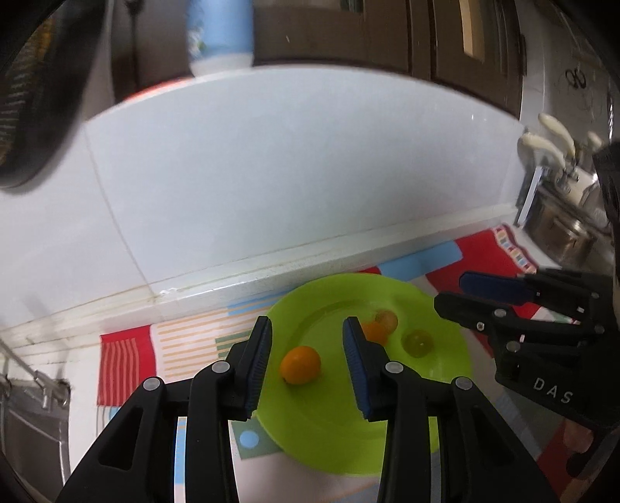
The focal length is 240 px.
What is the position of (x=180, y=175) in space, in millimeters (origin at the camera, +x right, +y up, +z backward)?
(-108, 74, -172)

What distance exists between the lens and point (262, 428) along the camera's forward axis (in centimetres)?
16.8

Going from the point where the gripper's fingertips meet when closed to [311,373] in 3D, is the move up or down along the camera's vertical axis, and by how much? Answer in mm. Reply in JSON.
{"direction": "down", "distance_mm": 61}

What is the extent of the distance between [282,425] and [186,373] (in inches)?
4.55

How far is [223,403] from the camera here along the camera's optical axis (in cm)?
5.9

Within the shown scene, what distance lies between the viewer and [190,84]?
127 mm

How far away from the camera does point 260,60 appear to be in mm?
179

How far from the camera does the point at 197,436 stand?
42 millimetres

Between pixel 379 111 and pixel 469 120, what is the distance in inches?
6.21

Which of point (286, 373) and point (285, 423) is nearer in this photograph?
point (285, 423)

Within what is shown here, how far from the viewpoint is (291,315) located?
24.4 centimetres

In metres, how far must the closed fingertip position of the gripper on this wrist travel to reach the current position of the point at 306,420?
0.103

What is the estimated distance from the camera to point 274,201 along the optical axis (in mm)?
221

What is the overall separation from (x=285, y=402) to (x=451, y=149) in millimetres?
347

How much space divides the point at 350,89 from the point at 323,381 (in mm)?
268

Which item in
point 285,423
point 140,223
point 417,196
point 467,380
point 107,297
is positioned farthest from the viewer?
point 417,196

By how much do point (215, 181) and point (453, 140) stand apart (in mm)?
290

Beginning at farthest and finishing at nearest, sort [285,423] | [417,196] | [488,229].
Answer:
[488,229] → [417,196] → [285,423]

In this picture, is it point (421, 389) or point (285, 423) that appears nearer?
point (421, 389)

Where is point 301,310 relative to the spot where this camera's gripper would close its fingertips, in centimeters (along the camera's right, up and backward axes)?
(-0.6, -1.6, -12.0)

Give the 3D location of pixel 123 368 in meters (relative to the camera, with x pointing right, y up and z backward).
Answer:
(-0.211, -0.121, -0.193)

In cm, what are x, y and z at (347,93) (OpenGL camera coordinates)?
(3.6, 15.3, -17.2)

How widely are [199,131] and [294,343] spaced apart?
213 mm

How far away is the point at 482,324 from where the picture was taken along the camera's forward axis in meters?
0.093

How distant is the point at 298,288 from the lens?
26.6 centimetres

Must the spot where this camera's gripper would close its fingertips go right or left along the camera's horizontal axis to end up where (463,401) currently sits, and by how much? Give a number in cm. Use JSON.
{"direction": "right", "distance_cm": 4.8}

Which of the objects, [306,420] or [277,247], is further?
[277,247]
